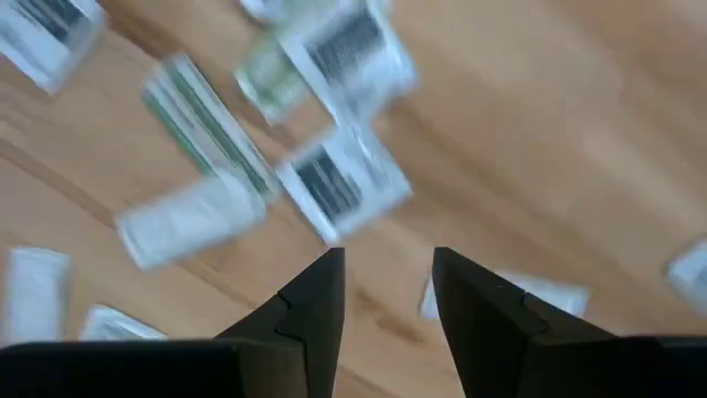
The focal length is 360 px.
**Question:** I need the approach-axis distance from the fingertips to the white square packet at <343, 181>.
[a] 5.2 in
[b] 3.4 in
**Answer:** b

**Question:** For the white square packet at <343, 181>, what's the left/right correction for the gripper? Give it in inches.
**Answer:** 0.8 in left.

